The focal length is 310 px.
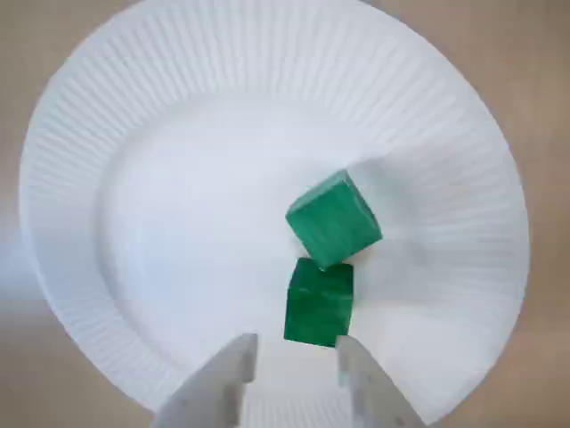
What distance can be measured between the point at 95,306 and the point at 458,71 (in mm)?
155

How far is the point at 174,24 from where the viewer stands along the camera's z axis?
9.2 cm

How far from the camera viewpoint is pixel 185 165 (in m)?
0.113

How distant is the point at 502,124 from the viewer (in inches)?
3.66

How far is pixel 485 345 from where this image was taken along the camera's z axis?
0.109m

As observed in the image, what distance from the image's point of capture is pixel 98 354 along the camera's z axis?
0.445ft

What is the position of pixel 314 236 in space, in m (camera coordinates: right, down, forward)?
(0.017, 0.001, 0.096)

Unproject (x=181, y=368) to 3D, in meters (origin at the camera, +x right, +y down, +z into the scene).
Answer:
(-0.036, 0.061, 0.141)

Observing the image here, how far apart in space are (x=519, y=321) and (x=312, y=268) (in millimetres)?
78

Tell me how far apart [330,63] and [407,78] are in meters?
0.022

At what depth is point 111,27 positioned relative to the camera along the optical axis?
0.095m

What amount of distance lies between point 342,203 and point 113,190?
3.38 inches

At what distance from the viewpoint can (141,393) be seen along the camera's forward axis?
13.8 cm

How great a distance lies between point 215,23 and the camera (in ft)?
0.297

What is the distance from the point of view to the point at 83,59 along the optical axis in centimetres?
9.9

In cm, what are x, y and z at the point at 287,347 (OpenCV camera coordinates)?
(1.2, 4.8, 13.2)
